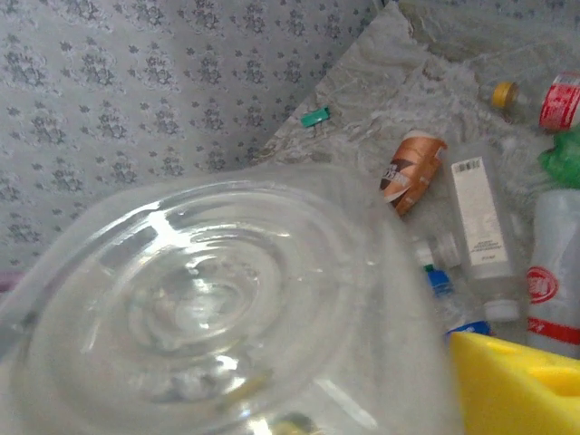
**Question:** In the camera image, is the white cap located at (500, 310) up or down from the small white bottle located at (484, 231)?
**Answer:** down

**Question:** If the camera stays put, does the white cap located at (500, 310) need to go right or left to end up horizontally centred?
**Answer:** left

